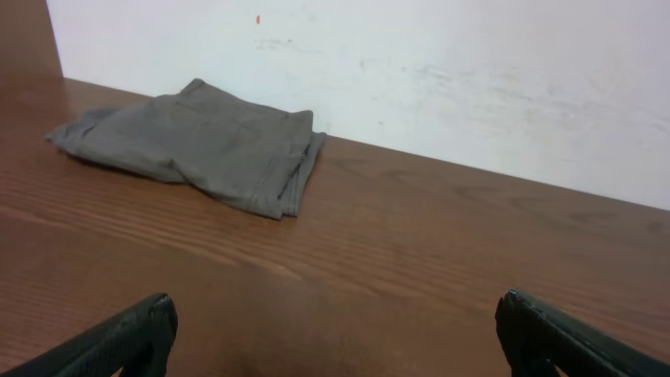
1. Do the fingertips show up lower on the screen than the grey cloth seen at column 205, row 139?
yes
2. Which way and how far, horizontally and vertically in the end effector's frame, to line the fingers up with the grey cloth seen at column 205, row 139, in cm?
16.7 left; 6.1 down
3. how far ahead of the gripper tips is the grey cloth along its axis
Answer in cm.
34.2
